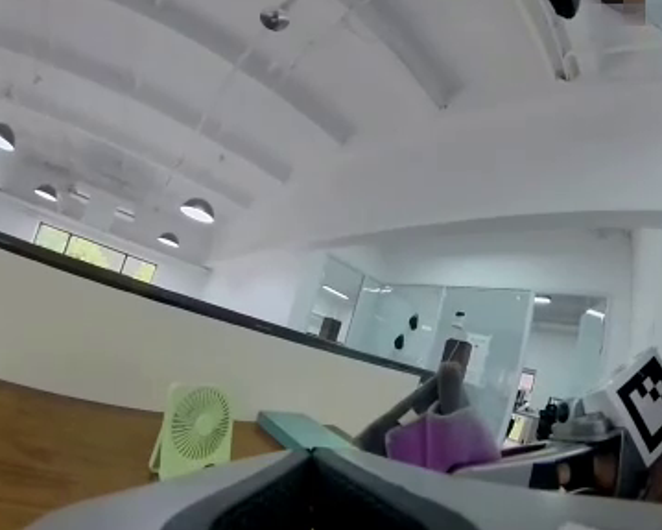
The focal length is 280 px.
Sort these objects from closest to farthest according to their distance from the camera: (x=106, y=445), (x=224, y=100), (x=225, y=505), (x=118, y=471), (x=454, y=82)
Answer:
(x=225, y=505), (x=118, y=471), (x=106, y=445), (x=454, y=82), (x=224, y=100)

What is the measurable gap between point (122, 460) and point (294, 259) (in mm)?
3979

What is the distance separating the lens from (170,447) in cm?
31.7

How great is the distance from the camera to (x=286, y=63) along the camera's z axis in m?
2.93

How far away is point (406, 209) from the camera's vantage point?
2.63 meters

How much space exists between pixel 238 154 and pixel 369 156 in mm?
2048

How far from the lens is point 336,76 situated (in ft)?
9.73

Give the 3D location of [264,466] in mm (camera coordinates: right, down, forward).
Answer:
(-21, 65, 74)

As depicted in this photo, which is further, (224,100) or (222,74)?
(224,100)

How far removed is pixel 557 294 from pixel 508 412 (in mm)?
1615

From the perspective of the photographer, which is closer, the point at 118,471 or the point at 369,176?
the point at 118,471

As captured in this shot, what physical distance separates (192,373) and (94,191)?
627.6 cm

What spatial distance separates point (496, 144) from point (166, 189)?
548.7 centimetres

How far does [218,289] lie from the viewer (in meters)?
5.24

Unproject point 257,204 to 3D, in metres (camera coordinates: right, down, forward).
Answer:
(-1.457, -1.244, 5.490)

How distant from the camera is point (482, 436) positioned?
0.554 ft

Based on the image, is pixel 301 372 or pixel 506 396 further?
pixel 506 396

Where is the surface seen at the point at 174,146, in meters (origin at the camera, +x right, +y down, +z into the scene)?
(-2.522, -2.029, 4.141)

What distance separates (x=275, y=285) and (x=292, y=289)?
1.482 ft

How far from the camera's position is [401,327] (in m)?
4.37

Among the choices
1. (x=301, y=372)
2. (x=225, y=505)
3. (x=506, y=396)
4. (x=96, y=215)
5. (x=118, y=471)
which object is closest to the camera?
(x=225, y=505)

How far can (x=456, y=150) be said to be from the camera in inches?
96.87

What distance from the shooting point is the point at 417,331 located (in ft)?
13.59
